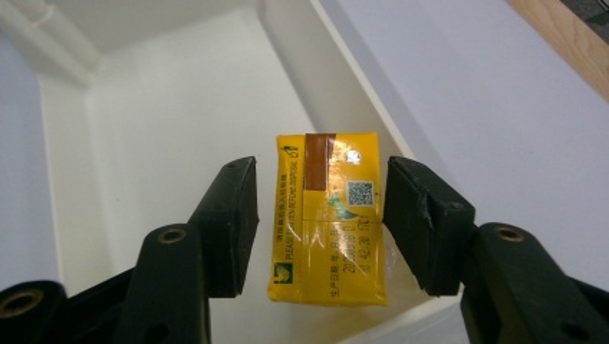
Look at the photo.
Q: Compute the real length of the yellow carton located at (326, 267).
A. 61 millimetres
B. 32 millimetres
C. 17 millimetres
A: A
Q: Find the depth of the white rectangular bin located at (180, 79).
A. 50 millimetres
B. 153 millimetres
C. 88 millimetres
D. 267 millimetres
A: D
